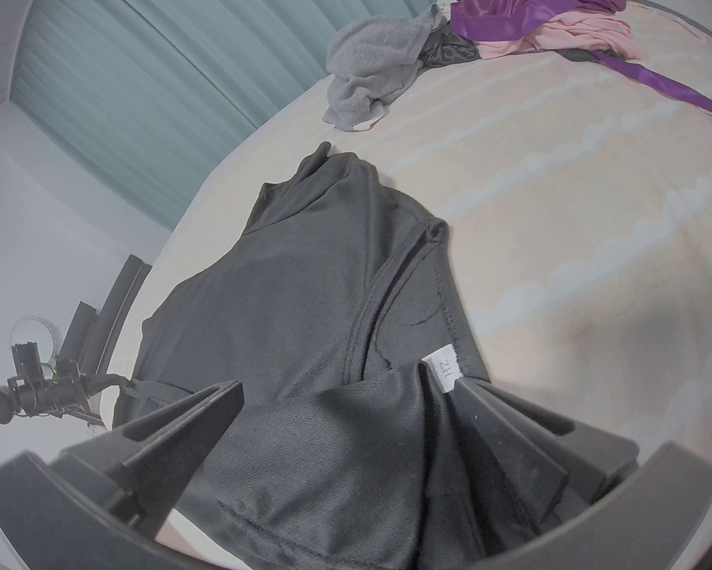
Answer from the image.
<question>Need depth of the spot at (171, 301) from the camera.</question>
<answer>35.3 cm.</answer>
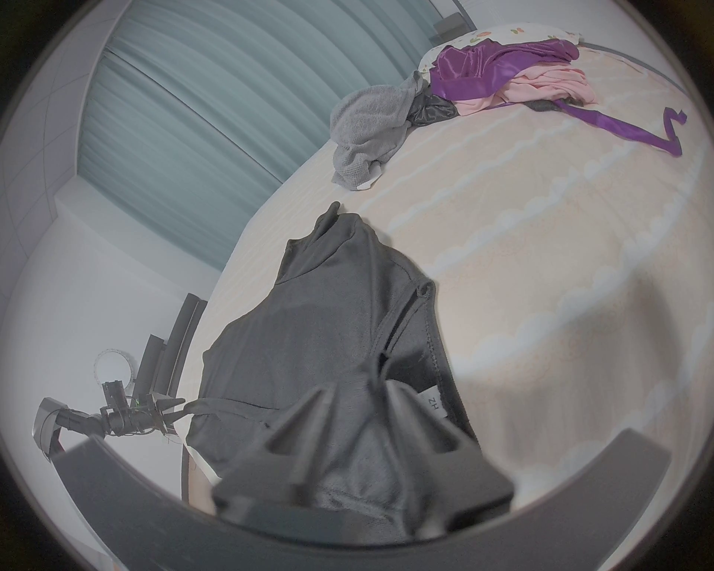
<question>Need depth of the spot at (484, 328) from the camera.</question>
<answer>10.3 cm.</answer>
